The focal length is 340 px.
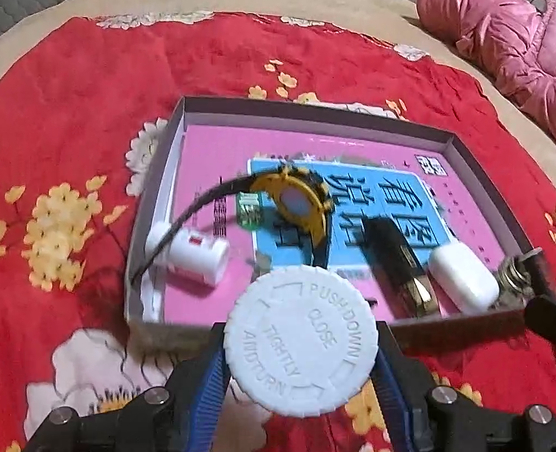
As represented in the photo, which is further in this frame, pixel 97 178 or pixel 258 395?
pixel 97 178

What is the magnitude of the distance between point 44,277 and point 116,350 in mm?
85

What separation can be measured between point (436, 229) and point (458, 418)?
231mm

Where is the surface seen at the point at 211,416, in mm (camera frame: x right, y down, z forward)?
(-20, 53, 83)

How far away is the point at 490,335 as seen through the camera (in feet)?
0.683

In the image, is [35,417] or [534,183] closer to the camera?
[35,417]

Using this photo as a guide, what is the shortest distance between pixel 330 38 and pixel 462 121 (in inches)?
10.97

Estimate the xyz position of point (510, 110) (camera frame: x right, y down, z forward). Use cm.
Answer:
(52.2, -27.4, 60.1)

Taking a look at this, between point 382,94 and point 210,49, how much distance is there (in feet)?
0.794

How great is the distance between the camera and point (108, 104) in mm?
308

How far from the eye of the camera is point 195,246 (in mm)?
184

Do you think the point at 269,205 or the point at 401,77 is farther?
the point at 401,77

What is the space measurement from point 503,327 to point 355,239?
139 millimetres

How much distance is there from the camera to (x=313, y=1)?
2.688ft

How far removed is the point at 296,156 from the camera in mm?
301

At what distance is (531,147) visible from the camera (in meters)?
0.497

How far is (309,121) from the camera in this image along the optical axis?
324mm

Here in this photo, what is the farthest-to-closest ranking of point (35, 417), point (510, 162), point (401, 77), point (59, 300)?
point (401, 77), point (510, 162), point (59, 300), point (35, 417)

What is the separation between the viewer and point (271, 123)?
12.58 inches

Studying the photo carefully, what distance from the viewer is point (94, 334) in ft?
0.539

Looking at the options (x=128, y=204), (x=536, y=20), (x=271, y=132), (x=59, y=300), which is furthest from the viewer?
(x=536, y=20)

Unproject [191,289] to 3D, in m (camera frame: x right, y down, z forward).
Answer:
(-0.052, 0.037, 0.194)

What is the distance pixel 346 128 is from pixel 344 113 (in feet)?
0.054
